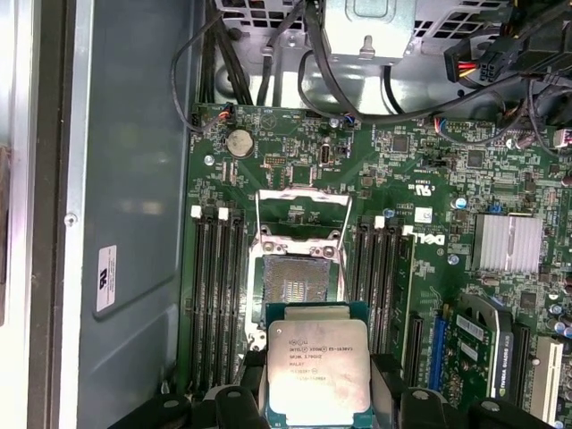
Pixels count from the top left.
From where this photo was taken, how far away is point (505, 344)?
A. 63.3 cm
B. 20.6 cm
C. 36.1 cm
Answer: B
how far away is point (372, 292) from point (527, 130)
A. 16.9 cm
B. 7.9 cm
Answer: A
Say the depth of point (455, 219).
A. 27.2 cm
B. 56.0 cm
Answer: A
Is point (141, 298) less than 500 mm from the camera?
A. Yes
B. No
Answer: A
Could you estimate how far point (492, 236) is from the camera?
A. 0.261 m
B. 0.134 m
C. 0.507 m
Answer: A
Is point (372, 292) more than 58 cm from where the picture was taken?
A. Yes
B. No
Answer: B
